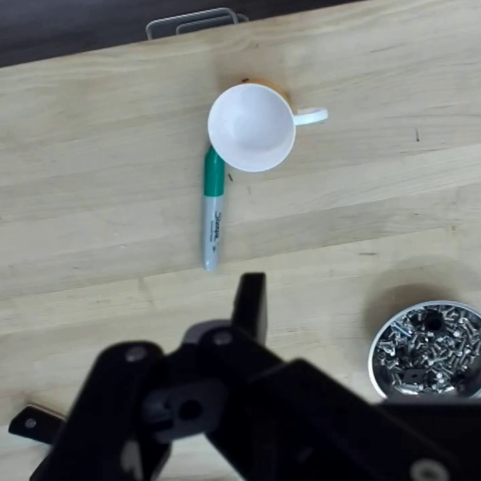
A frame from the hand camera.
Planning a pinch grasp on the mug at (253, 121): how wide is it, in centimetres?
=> 7.7 cm
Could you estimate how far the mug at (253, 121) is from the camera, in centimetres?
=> 46.5 cm
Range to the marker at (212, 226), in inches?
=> 19.9 in
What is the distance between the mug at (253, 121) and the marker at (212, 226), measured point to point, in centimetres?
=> 11.7 cm
